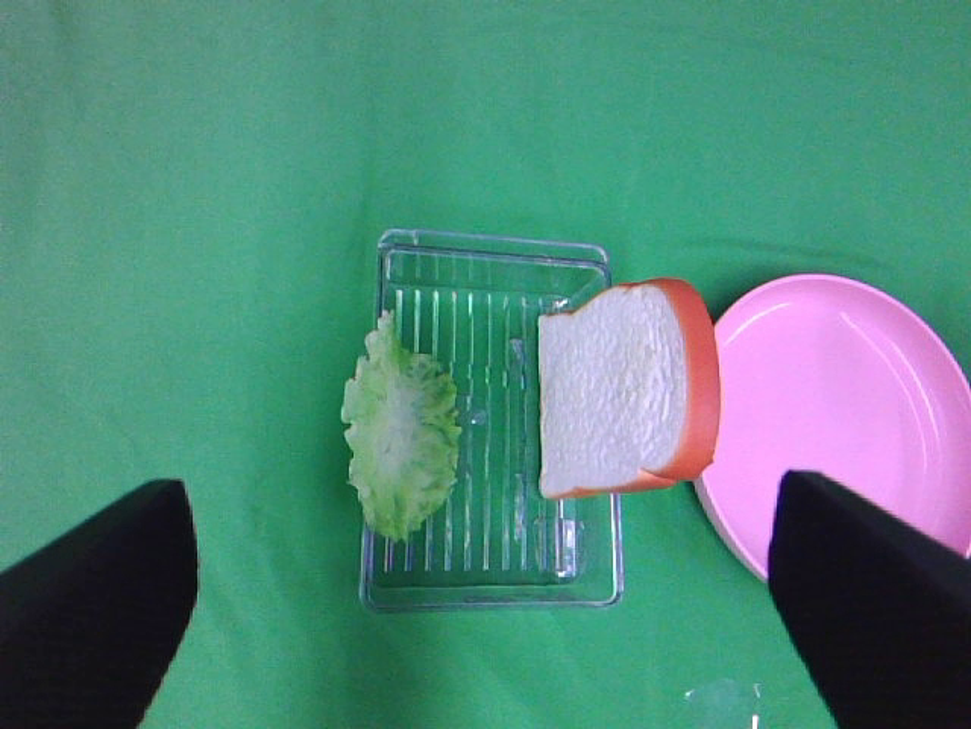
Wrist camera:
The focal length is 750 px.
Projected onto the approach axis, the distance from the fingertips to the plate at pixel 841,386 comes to 13.8 in.
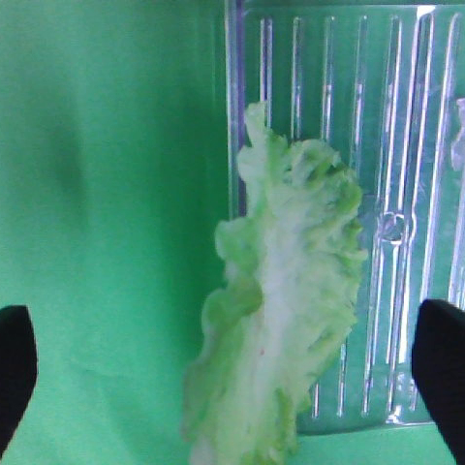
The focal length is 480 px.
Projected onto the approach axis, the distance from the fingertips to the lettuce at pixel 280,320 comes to 1.7 in.
